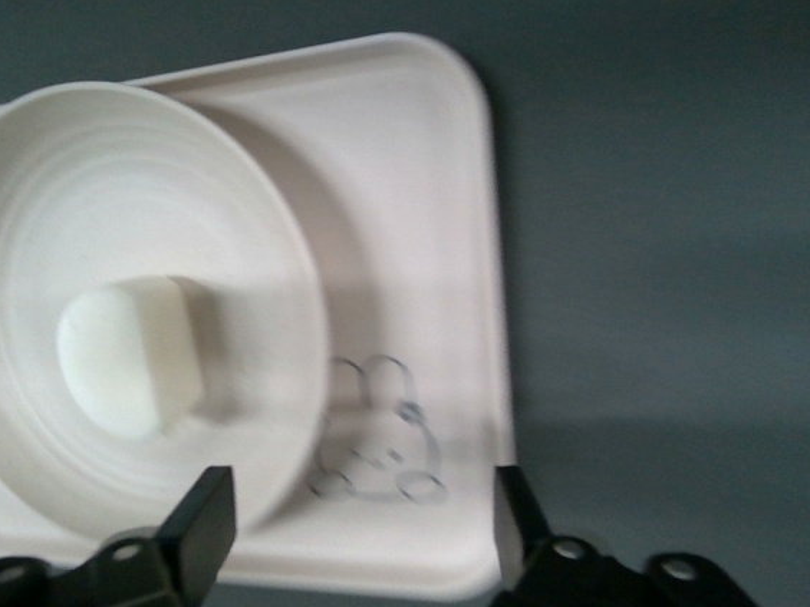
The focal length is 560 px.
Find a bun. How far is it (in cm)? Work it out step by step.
Location: (134, 355)
Opposite edges: (110, 286), (148, 437)
Apparent span = √((148 − 110)² + (437 − 286)²) = 156 px
Actual span ≈ 6.4 cm
Depth = focal length × actual span ÷ apparent span = 560 × 6.4 ÷ 156 = 23.0 cm
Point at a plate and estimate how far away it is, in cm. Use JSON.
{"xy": [56, 181], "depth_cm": 25.1}
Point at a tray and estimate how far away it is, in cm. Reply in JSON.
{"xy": [414, 167], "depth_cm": 21.3}
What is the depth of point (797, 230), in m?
0.191
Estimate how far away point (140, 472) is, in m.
0.266
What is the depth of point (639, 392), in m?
0.211
